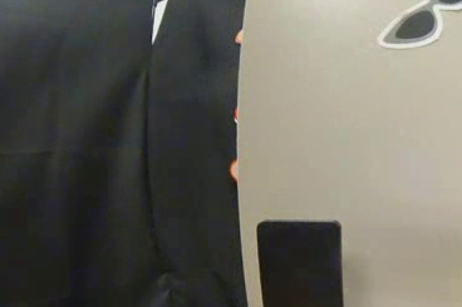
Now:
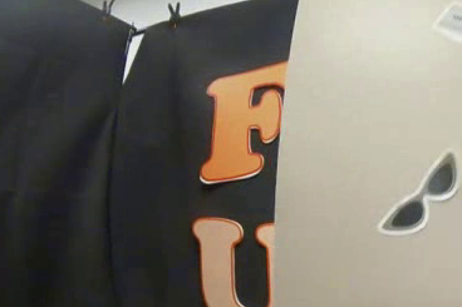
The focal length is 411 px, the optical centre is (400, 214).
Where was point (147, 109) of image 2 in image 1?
[178, 65]
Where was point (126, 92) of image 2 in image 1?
[155, 51]
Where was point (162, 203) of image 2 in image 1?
[199, 153]
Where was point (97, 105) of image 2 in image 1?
[127, 66]
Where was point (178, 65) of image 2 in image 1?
[205, 21]
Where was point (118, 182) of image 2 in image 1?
[154, 136]
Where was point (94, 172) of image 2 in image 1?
[129, 129]
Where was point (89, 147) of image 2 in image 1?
[123, 106]
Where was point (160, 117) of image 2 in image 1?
[191, 68]
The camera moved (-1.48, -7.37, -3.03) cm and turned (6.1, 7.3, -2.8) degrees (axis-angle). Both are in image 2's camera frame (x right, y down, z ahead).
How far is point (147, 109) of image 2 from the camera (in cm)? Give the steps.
In image 1: (178, 65)
Lens distortion: too large to triangulate
Estimated depth: about 85.4 cm
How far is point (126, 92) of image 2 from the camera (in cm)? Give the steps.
In image 1: (155, 51)
Lens distortion: too large to triangulate
Estimated depth: about 87.1 cm
